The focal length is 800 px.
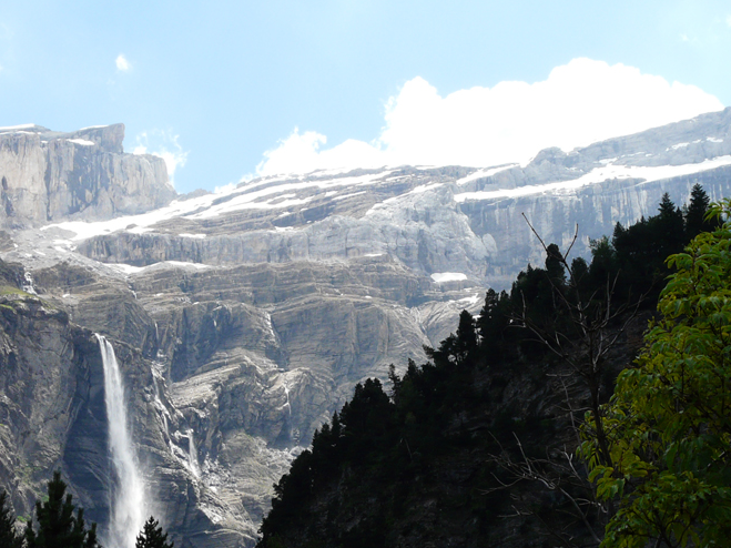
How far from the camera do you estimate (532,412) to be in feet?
207

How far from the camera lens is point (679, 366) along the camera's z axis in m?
7.31

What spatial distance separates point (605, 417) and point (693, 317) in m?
1.47

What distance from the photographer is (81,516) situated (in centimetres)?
2008

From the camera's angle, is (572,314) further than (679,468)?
Yes

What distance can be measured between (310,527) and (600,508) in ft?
234

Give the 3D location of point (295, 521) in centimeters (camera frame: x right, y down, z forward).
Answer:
(-693, 2475, 7863)

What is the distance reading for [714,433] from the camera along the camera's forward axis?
7620 mm

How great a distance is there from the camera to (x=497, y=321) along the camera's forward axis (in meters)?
70.9

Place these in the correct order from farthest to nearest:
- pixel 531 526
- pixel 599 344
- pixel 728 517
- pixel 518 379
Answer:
pixel 518 379, pixel 531 526, pixel 599 344, pixel 728 517

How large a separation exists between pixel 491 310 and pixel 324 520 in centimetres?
2570

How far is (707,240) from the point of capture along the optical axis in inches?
350

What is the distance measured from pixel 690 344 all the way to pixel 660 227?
2553 inches

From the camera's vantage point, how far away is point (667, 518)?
686 cm

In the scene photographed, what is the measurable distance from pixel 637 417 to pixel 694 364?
128 cm

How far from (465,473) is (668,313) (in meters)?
58.5

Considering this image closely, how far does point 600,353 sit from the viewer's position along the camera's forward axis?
28.2ft

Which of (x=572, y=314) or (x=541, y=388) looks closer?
(x=572, y=314)

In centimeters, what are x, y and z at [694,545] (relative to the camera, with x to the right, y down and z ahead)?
(317, 261, 732)

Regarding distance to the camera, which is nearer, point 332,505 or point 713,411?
point 713,411

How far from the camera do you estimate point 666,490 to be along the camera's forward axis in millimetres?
6861

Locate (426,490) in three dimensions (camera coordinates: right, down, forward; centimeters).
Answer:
(509, 1809, 6514)

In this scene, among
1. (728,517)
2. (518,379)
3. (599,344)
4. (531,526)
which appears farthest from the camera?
(518,379)
